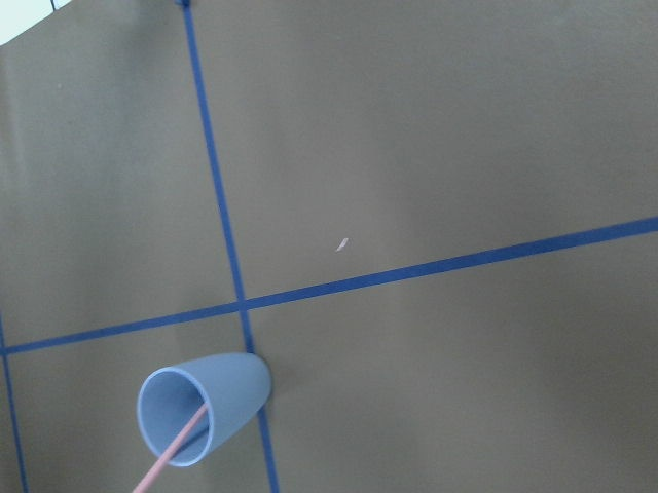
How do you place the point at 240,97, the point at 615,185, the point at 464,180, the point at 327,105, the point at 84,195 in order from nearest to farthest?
the point at 615,185 → the point at 464,180 → the point at 327,105 → the point at 240,97 → the point at 84,195

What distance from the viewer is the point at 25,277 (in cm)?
62.2

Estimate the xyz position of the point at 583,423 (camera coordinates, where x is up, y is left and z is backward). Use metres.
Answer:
(-0.134, -0.190, -0.355)

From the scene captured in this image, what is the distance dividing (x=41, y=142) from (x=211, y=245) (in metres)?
0.296

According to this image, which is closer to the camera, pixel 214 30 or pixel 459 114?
pixel 459 114

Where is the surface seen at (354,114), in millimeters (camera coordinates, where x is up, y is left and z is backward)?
(117, -21, -425)

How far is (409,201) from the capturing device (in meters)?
0.406

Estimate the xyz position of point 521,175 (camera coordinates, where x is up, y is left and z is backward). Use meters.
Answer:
(0.054, -0.148, -0.368)

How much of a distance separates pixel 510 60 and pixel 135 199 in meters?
0.408

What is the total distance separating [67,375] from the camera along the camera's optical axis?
0.594 meters

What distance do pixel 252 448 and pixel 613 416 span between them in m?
0.326

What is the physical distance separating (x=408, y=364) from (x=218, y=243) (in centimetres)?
22.5

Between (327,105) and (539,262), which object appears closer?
(539,262)

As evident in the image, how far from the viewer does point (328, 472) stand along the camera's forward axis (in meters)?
0.446

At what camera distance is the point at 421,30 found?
0.398 meters

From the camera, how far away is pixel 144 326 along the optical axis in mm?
538

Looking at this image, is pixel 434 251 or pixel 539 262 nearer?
pixel 539 262

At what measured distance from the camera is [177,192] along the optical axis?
1.679 ft

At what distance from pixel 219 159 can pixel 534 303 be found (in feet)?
1.065

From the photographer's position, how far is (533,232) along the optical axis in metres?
0.366

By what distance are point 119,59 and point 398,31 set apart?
33.0cm

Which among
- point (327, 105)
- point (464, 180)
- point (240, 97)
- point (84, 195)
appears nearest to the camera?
point (464, 180)

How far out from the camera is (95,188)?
0.563 metres
